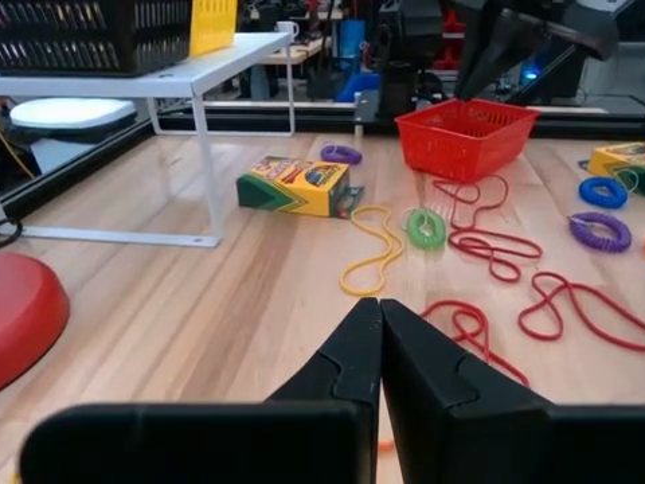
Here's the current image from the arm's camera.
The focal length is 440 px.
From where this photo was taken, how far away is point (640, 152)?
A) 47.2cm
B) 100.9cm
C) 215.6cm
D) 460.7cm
A

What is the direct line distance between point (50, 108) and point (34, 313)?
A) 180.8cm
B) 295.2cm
A

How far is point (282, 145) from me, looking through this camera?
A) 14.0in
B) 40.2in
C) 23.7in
C

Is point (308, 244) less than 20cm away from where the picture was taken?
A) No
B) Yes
A

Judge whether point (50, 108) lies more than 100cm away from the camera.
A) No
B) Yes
B

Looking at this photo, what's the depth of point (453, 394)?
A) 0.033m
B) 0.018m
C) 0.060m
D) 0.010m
C

